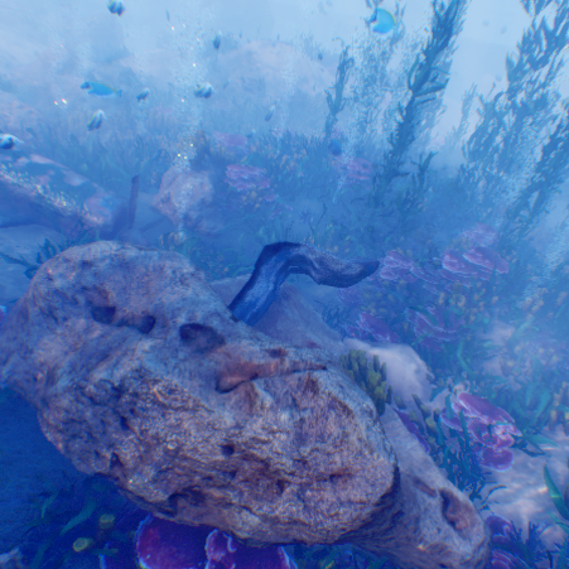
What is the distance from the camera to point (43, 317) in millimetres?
5786

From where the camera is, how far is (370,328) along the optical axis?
8.77 metres

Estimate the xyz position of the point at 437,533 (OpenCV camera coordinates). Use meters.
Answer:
(1.72, 2.77, 4.40)

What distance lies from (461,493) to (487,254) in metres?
6.26

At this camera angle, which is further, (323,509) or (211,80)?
(211,80)

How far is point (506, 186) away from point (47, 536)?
1711 centimetres

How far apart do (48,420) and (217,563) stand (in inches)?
102

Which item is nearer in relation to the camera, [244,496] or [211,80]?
[244,496]

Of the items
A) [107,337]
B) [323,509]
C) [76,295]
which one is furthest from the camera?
[76,295]

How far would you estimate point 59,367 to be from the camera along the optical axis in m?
5.26

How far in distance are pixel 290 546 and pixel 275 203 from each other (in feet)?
29.4

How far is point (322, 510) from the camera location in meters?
3.86

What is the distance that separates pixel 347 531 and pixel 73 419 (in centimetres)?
329

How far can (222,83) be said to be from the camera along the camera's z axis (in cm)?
2139

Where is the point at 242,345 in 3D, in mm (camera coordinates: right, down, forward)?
(-482, 734, 4970)

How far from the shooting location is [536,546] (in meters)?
5.28

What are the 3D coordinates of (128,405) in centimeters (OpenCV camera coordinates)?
(-170, 133, 462)

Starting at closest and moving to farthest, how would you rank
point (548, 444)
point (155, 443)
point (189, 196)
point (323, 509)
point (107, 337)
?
point (323, 509) < point (155, 443) < point (107, 337) < point (548, 444) < point (189, 196)

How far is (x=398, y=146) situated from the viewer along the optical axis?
32.4 feet

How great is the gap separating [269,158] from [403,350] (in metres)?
8.21

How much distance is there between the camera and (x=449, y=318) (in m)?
8.65

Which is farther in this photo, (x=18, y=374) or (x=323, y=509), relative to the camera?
(x=18, y=374)

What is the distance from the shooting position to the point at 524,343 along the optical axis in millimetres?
8132
